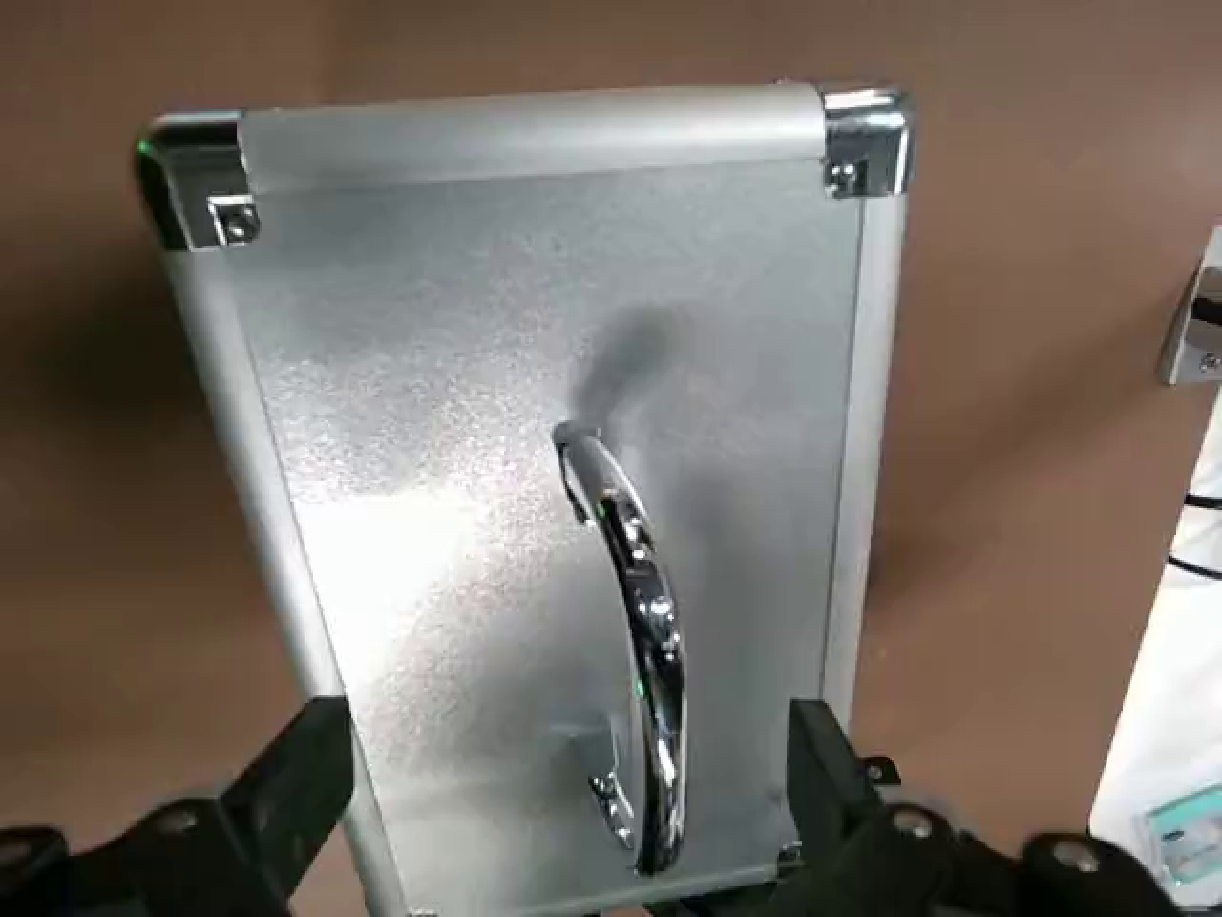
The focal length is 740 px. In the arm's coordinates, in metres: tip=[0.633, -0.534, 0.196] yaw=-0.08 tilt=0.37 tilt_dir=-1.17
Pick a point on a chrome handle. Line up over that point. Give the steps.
Chrome handle: pixel (638, 631)
Going straight down, the gripper lands at: (559, 613)
Offset right in the picture: about 0.012 m
Offset up in the picture: about 0.025 m (measured parallel to the ground, though from here the point appears below the landing spot)
Picture right, in the arm's axes = (cos(yaw), sin(yaw)) = (cos(-0.08), sin(-0.08)) = (0.997, -0.080)
Picture up, in the arm's axes = (-sin(yaw), cos(yaw)) = (0.080, 0.997)
Move = offset right * picture right + offset up * picture up = 0.012 * (0.997, -0.080) + 0.025 * (0.080, 0.997) = (0.014, 0.024) m
Target = tip + move = (0.633, -0.534) + (0.014, 0.024) = (0.647, -0.510) m
Distance to move = sqrt(0.014^2 + 0.024^2) = 0.028 m
Lined up to begin with (within 0.02 m)? 0.028 >= 0.02, so no
